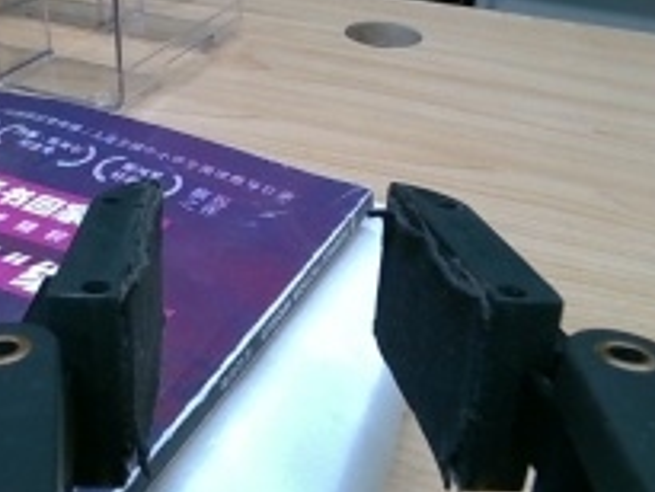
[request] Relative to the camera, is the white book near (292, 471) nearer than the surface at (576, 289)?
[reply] yes
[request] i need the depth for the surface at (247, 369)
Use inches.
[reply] About 6 inches.
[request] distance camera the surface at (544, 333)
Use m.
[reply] 0.08 meters.
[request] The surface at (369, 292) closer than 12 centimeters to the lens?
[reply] no
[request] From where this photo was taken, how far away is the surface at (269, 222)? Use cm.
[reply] Estimated at 19 centimeters.
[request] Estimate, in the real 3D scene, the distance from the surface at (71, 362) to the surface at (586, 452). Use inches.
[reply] approx 2 inches
